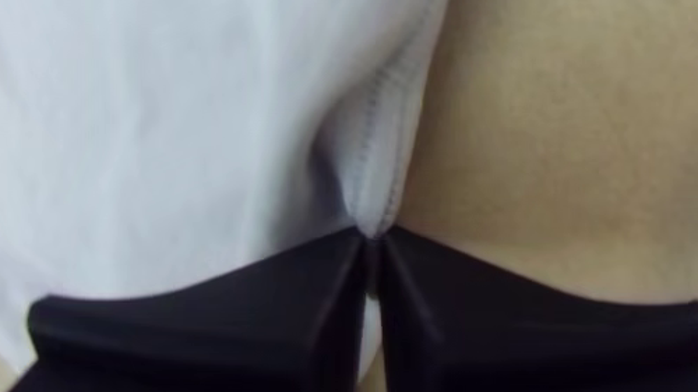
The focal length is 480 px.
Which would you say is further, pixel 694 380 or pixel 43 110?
pixel 43 110

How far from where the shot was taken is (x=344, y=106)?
106mm

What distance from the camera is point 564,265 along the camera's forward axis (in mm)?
114

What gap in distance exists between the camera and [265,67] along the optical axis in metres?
0.114

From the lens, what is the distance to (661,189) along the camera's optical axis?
101 millimetres

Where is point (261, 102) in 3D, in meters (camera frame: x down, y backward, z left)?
(-0.023, -0.119, 0.022)

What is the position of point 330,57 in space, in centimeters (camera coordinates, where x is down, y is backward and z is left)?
(-3.0, -10.1, 0.4)

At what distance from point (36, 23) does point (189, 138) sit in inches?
3.21

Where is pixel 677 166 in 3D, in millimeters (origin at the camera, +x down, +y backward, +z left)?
(-4, -99, -81)

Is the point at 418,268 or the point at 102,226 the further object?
the point at 102,226

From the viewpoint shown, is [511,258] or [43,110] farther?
[43,110]

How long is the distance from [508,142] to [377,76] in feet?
0.116

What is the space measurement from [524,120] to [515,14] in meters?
0.025

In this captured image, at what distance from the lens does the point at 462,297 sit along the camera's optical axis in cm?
5.9

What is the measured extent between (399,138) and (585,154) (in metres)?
0.045

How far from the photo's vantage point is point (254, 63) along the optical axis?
119 mm

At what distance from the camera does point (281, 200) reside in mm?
116

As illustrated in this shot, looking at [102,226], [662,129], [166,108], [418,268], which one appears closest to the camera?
[418,268]

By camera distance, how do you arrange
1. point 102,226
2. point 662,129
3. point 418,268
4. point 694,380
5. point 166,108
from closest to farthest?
point 694,380 → point 418,268 → point 662,129 → point 166,108 → point 102,226

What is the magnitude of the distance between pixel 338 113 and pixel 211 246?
0.060 metres

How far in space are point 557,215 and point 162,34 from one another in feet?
0.387

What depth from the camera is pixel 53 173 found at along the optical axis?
15.4 centimetres

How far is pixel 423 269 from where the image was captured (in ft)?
0.232
